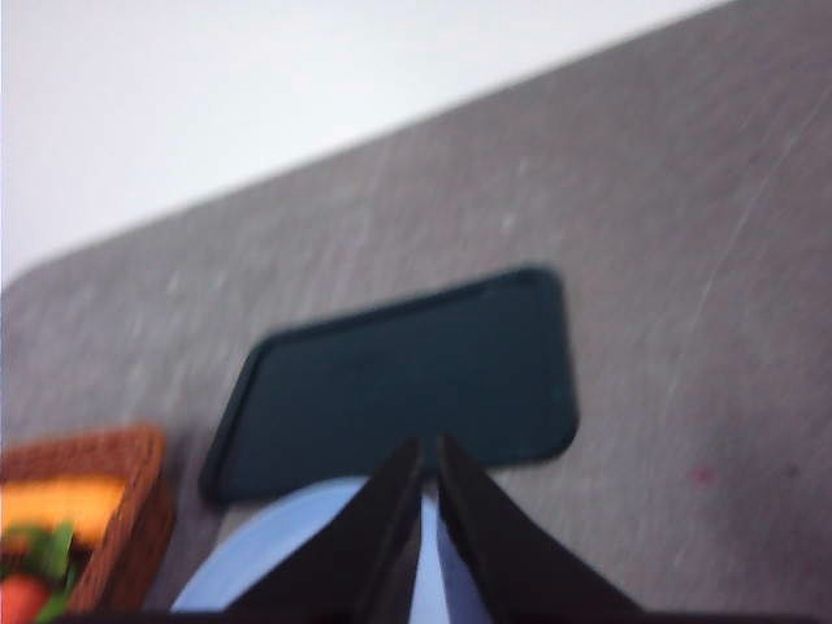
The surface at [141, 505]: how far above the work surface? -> 0.052 metres
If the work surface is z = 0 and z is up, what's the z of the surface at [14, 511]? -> 0.059 metres
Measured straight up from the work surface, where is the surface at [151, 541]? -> 0.020 metres
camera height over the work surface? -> 0.284 metres
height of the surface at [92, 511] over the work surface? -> 0.045 metres
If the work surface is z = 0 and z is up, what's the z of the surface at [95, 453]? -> 0.052 metres
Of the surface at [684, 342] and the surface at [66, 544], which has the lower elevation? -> The surface at [684, 342]
